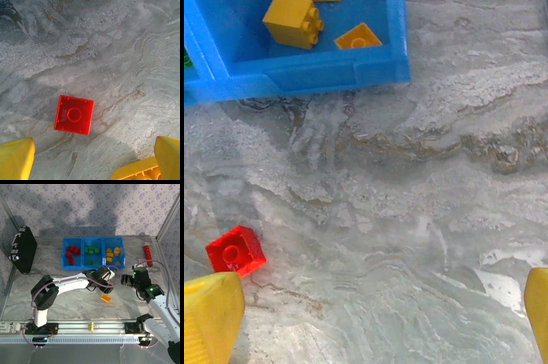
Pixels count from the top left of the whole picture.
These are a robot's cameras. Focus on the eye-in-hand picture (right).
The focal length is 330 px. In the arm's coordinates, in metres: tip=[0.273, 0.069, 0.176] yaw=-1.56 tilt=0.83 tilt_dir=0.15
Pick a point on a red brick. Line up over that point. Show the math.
Red brick: pixel (235, 251)
Spot straight below the gripper: (417, 289)
Gap right in the image ~ -0.135 m
Gap up in the image ~ 0.027 m
Image right, in the arm's axes = (cos(yaw), sin(yaw)) = (cos(-1.56), sin(-1.56)) = (0.011, -1.000)
Image up, in the arm's axes = (-sin(yaw), cos(yaw)) = (1.000, 0.011)
Move = gap right * image right + gap up * image up = -0.135 * (0.011, -1.000) + 0.027 * (1.000, 0.011) = (0.026, 0.135) m
Target = tip + move = (0.273, 0.069) + (0.026, 0.135) = (0.299, 0.204) m
Distance to move = sqrt(0.026**2 + 0.135**2) = 0.137 m
Lined up to begin with (within 0.02 m)? 0.137 >= 0.02, so no
